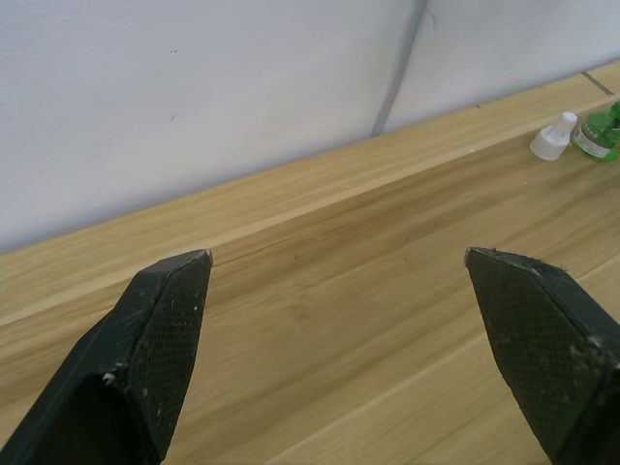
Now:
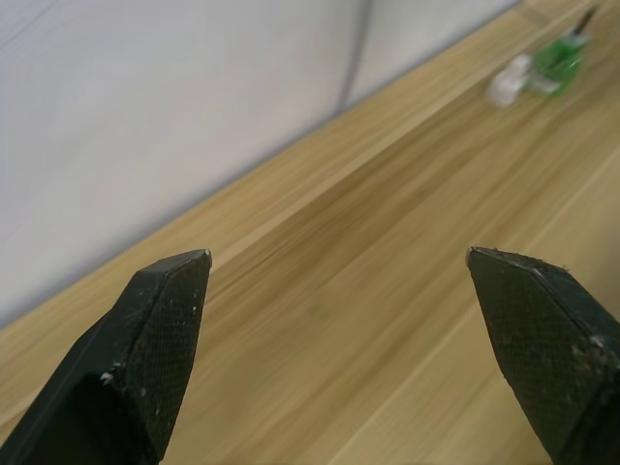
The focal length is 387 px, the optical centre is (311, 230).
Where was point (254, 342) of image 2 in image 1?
[224, 325]
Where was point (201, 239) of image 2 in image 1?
[205, 219]
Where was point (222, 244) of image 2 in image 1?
[222, 227]
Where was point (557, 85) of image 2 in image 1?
[608, 151]
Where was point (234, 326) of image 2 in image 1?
[210, 305]
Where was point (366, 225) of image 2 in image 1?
[371, 241]
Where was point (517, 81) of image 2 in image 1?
[565, 138]
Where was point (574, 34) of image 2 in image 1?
out of view
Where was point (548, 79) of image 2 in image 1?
[600, 143]
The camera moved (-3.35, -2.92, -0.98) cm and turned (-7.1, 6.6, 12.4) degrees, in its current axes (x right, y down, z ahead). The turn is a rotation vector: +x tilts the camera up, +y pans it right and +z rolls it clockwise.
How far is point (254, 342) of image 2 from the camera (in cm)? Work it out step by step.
Match in image 1: (224, 325)
Lens distortion: small
Corrected for the turn = (224, 325) rotated by (7.1, -6.6, -12.4) degrees = (197, 299)
Disparity in x = 197 - 254 = -57 px
Pixels from centre = 197 - 311 = -114 px
Depth = (focal length · move right - pixels from centre · move ahead) / disparity = (387 · (-3.35) - (-114) · (-0.98)) / (-57) = (-1296.45 - 111.72) / (-57) = -1408.17 / (-57) = 24.7 cm
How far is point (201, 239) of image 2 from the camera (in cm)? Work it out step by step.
Match in image 1: (205, 219)
Lens distortion: small
Corrected for the turn = (205, 219) rotated by (7.1, -6.6, -12.4) degrees = (149, 199)
Disparity in x = 149 - 201 = -52 px
Pixels from centre = 149 - 311 = -162 px
Depth = (focal length · move right - pixels from centre · move ahead) / disparity = (387 · (-3.35) - (-162) · (-0.98)) / (-52) = (-1296.45 - 158.76) / (-52) = -1455.21 / (-52) = 28.0 cm
